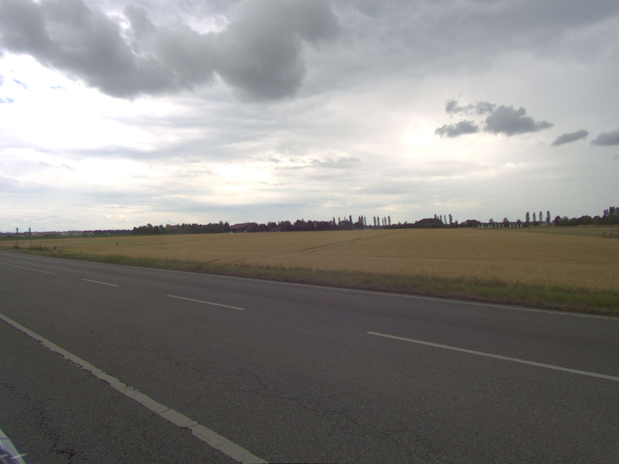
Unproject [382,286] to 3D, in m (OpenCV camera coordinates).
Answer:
(2.01, 1.47, 10.80)

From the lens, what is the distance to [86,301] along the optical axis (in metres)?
9.01

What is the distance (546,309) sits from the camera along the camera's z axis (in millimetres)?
7861

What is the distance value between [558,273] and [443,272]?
3616 millimetres

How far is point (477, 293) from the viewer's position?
9.29m

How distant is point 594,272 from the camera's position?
45.2ft

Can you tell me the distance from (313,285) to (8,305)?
7711 millimetres

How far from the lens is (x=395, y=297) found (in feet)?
31.0

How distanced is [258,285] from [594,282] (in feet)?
31.6

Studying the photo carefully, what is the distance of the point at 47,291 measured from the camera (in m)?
10.6

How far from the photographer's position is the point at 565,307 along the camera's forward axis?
26.2ft

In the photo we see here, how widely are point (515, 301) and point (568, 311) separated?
97cm

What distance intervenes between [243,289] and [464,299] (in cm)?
590

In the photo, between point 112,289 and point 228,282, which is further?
point 228,282

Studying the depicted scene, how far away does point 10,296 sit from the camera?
32.1 ft

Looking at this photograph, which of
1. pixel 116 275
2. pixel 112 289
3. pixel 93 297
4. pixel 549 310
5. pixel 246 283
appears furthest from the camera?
pixel 116 275

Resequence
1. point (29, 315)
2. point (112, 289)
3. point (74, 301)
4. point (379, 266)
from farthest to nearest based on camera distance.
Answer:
point (379, 266) > point (112, 289) > point (74, 301) > point (29, 315)

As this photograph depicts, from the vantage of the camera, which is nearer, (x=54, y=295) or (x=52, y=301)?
(x=52, y=301)

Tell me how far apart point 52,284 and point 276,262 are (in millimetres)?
10477

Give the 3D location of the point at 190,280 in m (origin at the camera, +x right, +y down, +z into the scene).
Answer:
(-4.30, 1.67, 13.71)

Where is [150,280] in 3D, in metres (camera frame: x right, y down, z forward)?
(-5.67, 1.67, 13.52)

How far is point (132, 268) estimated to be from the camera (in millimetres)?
18804

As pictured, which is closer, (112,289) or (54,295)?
(54,295)
